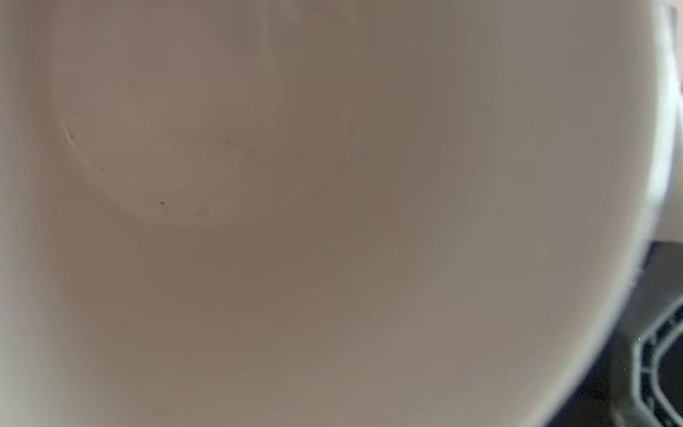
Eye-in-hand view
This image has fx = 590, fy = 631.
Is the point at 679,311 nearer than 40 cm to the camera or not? Yes.
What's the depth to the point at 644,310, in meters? 0.170 m.
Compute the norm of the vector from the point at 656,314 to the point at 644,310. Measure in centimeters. 0.2 cm.
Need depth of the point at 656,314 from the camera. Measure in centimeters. 16.9 cm.
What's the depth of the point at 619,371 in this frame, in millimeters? 157 mm.
